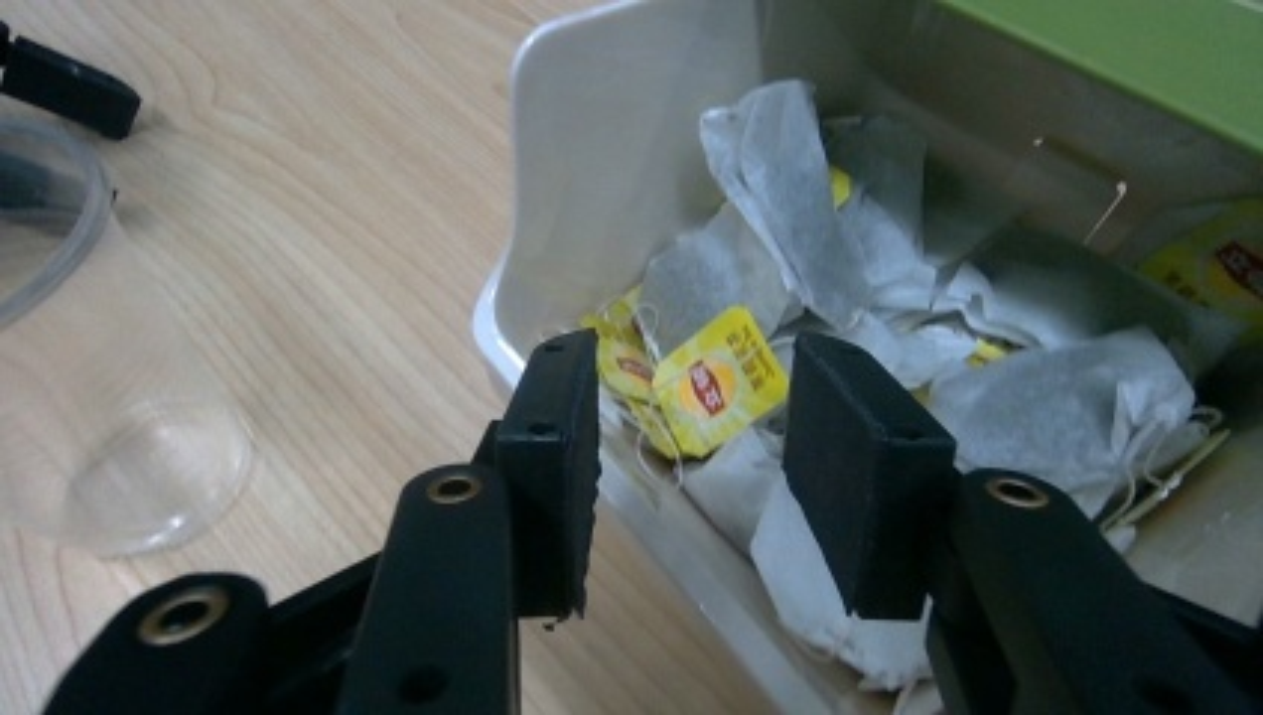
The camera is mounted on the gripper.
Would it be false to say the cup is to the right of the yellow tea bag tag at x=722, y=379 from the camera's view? Yes
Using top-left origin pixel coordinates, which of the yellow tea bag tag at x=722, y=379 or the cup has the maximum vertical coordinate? The cup
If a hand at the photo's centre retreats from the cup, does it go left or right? Right
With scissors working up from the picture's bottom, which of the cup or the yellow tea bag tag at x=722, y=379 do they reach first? The cup
